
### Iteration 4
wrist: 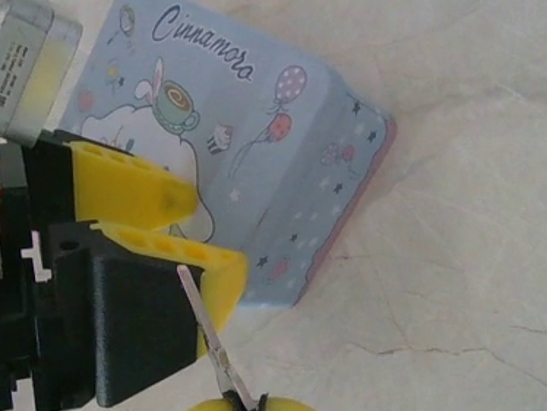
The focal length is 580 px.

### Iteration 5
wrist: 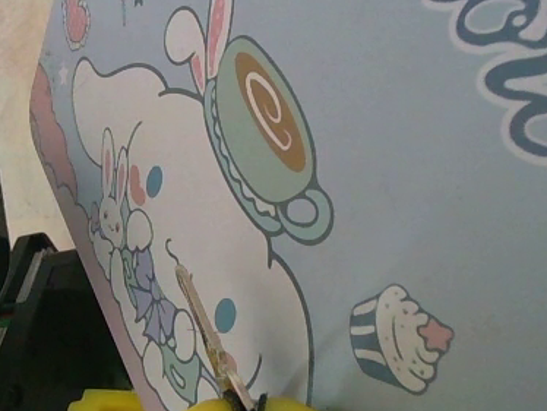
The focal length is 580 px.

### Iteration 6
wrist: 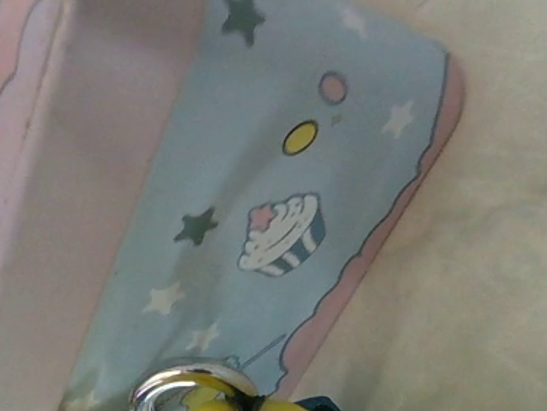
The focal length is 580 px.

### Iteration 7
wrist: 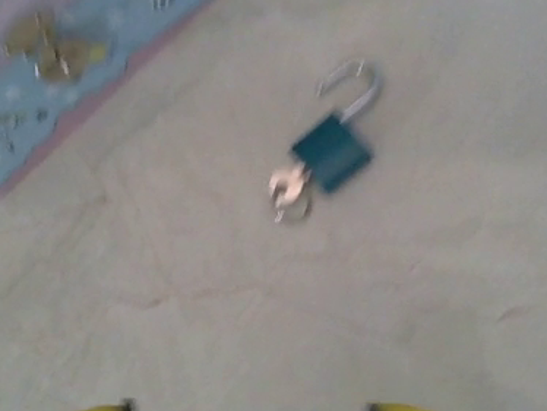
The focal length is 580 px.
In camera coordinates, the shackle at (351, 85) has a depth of 9.4 inches.
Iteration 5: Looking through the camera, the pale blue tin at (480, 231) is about 2.6 inches away.
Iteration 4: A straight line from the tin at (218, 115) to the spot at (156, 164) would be 1.8 inches long.
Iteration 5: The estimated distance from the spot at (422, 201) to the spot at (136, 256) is 3.1 inches.
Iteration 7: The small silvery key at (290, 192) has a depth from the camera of 9.3 inches.
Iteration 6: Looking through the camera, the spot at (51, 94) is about 2.3 inches away.
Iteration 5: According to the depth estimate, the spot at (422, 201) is 2.8 inches from the camera.
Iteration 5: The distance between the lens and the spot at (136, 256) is 5.1 inches.
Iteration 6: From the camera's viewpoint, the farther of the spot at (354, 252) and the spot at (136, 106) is the spot at (354, 252).
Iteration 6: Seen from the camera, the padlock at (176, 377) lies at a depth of 3.8 inches.
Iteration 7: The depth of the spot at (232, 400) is 8.9 inches.
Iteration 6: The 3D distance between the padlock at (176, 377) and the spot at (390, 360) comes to 1.7 inches.
